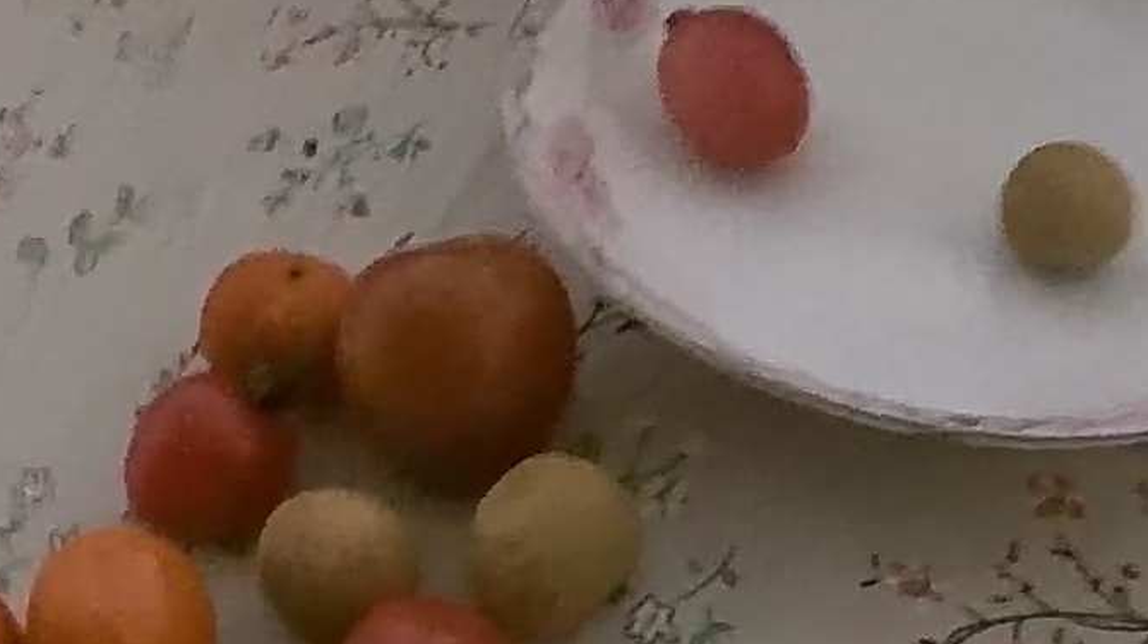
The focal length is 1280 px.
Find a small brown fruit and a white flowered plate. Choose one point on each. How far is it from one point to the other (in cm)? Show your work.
Small brown fruit: at (559, 530), depth ≈ 20.0 cm
White flowered plate: at (968, 12), depth ≈ 27.6 cm
Offset in the image plane ≈ 16.0 cm
Depth offset = 27.6 − 20.0 = 7.6 cm
Total distance = √(offset in the image plane² + depth offset²) = √(16.0² + 7.6²) = 17.7 cm
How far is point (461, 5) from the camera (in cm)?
31.9
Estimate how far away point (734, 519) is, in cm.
22.0
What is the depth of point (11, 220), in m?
0.294
